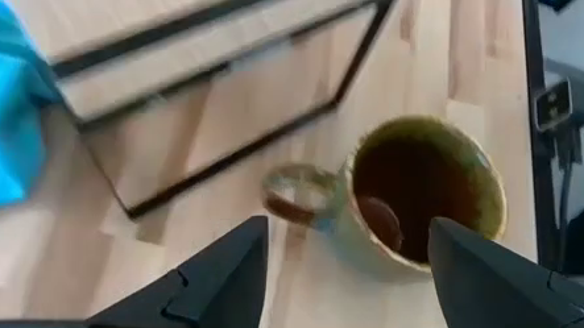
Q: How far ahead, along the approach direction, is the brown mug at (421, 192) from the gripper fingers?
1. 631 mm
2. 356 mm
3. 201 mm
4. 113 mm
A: 3
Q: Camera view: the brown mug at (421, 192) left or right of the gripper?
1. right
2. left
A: 1
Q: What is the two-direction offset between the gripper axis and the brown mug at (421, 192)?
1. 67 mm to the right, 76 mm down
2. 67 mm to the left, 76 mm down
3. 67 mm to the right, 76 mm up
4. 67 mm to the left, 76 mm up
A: 1
